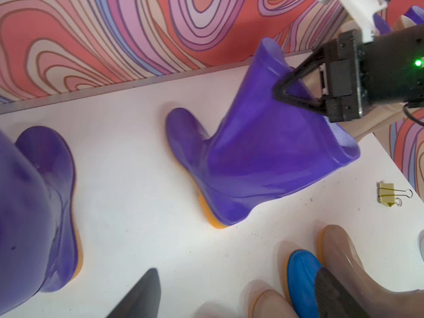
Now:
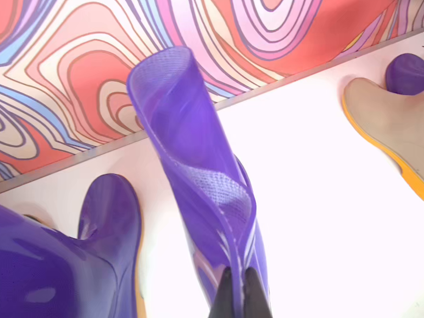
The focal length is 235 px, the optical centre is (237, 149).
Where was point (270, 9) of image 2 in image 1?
[199, 11]
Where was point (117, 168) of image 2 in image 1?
[45, 123]
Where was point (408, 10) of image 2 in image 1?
[296, 35]
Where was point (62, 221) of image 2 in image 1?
out of view
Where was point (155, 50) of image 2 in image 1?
[96, 21]
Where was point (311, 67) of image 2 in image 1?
[227, 63]
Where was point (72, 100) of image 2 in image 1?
out of view
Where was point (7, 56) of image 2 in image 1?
out of view
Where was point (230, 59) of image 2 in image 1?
[163, 43]
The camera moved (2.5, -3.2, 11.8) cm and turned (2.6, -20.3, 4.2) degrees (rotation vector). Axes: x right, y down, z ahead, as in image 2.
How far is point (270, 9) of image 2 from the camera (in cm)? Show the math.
Match in image 1: (199, 11)
Lens distortion: small, but non-square pixels can throw off triangulation
Estimated depth ≈ 39.5 cm
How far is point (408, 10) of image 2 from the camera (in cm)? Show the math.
Match in image 1: (296, 35)
Lens distortion: small, but non-square pixels can throw off triangulation
Estimated depth ≈ 51.8 cm
